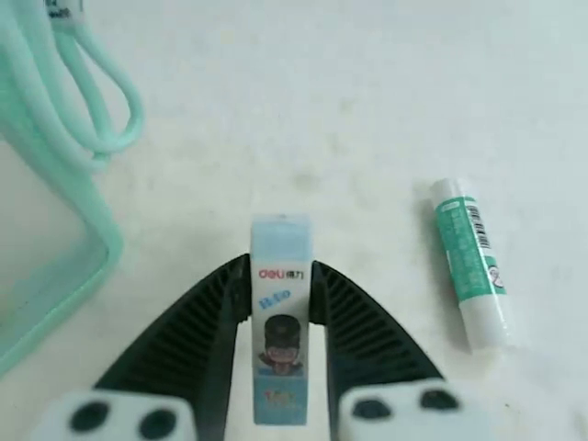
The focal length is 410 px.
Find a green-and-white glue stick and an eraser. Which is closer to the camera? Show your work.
Green-and-white glue stick: at (470, 265), depth ≈ 18.4 cm
Eraser: at (280, 312), depth ≈ 12.4 cm
Depths: 12.4 < 18.4
Closer: eraser
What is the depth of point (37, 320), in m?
0.177
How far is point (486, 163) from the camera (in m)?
0.234
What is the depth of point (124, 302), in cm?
18.3
